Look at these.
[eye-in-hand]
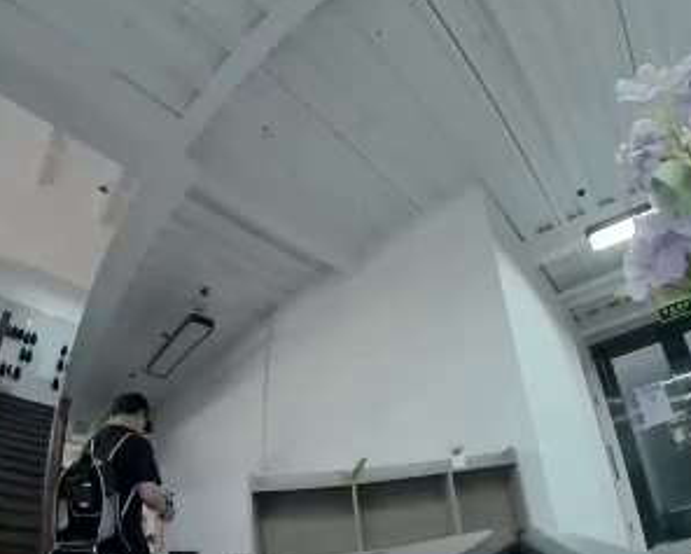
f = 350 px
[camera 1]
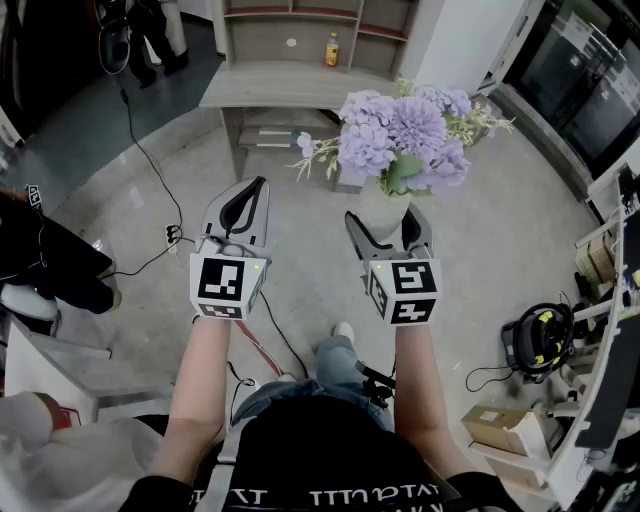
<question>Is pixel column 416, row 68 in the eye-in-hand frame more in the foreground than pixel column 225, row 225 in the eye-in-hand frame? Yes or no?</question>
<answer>Yes</answer>
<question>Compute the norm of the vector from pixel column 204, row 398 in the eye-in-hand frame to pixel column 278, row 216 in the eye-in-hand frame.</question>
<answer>2.24 m</answer>
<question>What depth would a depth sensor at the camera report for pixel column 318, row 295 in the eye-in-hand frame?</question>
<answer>2.63 m</answer>
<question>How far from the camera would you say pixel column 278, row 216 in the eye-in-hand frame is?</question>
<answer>2.14 m</answer>
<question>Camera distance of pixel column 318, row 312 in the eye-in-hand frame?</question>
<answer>2.54 m</answer>
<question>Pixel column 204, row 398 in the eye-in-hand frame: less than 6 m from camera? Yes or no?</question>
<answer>Yes</answer>
